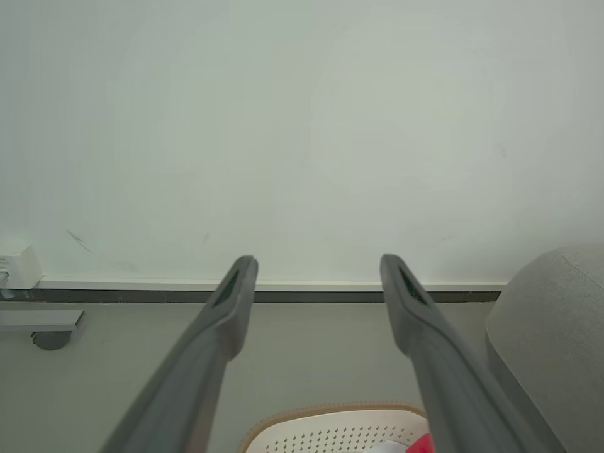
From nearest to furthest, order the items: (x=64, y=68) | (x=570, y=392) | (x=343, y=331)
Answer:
(x=570, y=392) < (x=64, y=68) < (x=343, y=331)

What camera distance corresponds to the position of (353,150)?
62.6 centimetres

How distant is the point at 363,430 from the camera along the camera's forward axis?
442mm

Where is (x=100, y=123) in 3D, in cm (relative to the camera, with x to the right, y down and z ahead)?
(-36.1, -18.6, 56.2)

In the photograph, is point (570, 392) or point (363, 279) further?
point (363, 279)

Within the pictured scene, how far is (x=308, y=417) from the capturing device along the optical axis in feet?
1.354

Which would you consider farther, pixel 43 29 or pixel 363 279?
pixel 363 279

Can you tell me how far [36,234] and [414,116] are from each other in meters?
0.822

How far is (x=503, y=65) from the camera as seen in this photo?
22.47 inches

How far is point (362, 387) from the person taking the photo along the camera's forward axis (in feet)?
2.012

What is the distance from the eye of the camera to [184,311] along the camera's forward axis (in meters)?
0.747

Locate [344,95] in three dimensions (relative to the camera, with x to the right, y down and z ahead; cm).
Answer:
(7.9, -24.2, 57.5)

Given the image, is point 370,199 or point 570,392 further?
point 370,199

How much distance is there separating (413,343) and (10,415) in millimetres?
742

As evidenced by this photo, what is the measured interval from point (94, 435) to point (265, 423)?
1.084 ft

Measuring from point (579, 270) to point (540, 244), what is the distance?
0.376m

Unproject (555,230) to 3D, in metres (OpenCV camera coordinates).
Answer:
(0.666, 0.010, 0.772)

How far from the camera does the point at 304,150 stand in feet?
2.025

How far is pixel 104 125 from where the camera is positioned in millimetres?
564

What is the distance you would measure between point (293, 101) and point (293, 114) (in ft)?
0.076

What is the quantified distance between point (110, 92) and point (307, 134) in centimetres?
35.3

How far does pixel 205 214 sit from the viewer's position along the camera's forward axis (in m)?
0.665

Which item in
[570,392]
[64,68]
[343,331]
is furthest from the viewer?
[343,331]
